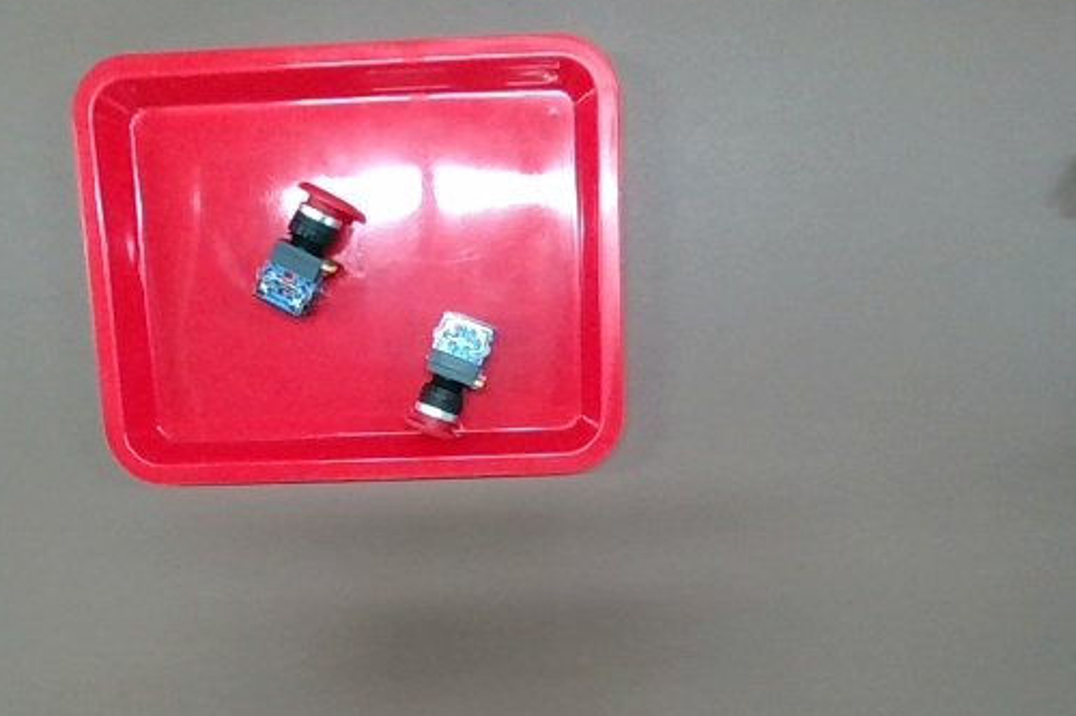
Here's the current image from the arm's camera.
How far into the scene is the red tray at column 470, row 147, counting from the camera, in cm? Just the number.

53.0

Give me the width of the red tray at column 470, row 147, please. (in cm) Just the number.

33.0

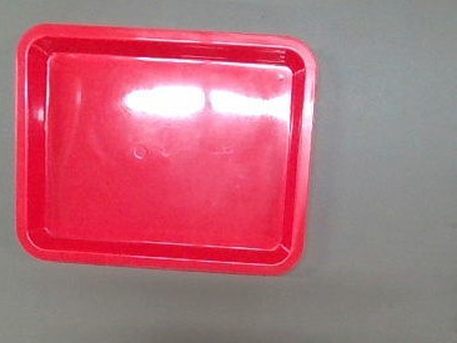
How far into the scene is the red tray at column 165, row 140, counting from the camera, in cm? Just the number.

56.8

